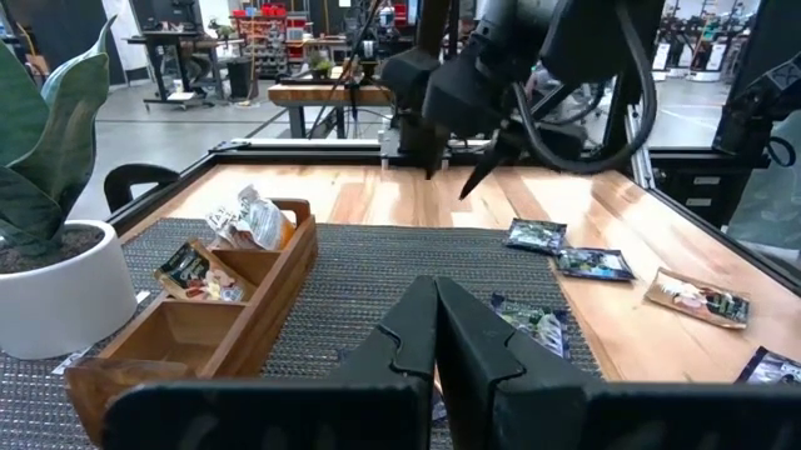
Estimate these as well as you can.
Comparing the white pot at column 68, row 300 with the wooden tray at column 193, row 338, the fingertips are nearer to the wooden tray.
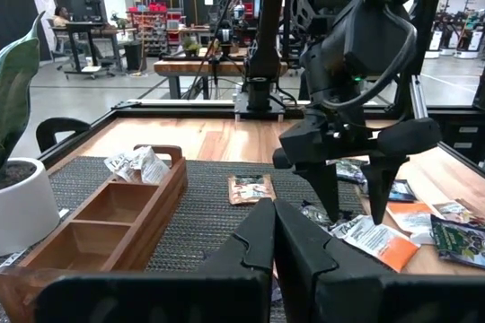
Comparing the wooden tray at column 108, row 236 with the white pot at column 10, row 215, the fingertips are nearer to the wooden tray.
